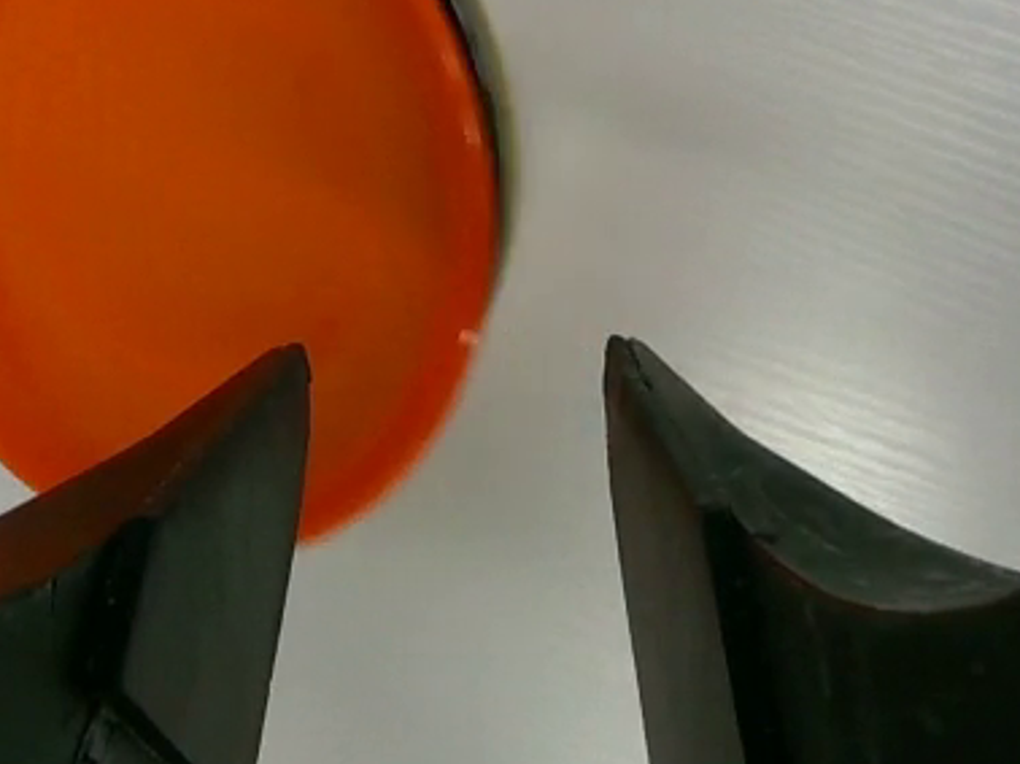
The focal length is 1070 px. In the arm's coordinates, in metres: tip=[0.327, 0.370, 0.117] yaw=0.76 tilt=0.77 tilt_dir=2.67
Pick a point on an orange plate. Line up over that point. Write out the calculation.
Orange plate: pixel (168, 112)
Spot straight below the gripper: (597, 254)
Gap right in the picture ~ -0.093 m
Gap up in the picture ~ 0.032 m
Picture right, in the arm's axes = (cos(yaw), sin(yaw)) = (cos(0.76), sin(0.76)) = (0.725, 0.689)
Picture up, in the arm's axes = (-sin(yaw), cos(yaw)) = (-0.689, 0.725)
Move = gap right * picture right + gap up * picture up = -0.093 * (0.725, 0.689) + 0.032 * (-0.689, 0.725) = (-0.089, -0.041) m
New position = tip + move = (0.327, 0.370) + (-0.089, -0.041) = (0.238, 0.329) m
Length of the move = sqrt((-0.089)**2 + (-0.041)**2) = 0.098 m
Lined up before moving (within 0.02 m)? 0.098 >= 0.02, so no
